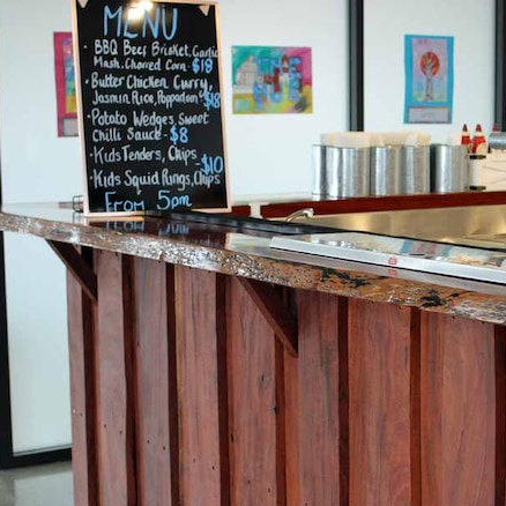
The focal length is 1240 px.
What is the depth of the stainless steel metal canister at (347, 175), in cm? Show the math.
Edges: (347, 146), (347, 198)
True size ≈ 19.2 cm
Size in pixels = 198 - 146 = 52 px
Distance = focal length · true size / size in pixels = 1240 · 19.2 / 52 = 457.8 cm
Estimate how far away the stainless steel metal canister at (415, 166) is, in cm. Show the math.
Edges: (415, 145), (415, 194)
True size ≈ 18.8 cm
Size in pixels = 194 - 145 = 49 px
Distance = focal length · true size / size in pixels = 1240 · 18.8 / 49 = 475.8 cm
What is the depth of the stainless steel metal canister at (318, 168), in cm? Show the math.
Edges: (320, 144), (320, 199)
True size ≈ 20.9 cm
Size in pixels = 199 - 144 = 55 px
Distance = focal length · true size / size in pixels = 1240 · 20.9 / 55 = 471.2 cm
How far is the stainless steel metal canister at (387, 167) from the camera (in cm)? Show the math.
Edges: (385, 145), (384, 196)
True size ≈ 19.1 cm
Size in pixels = √((385 - 384)² + (196 - 145)²) = 51 px
Distance = focal length · true size / size in pixels = 1240 · 19.1 / 51 = 464.4 cm
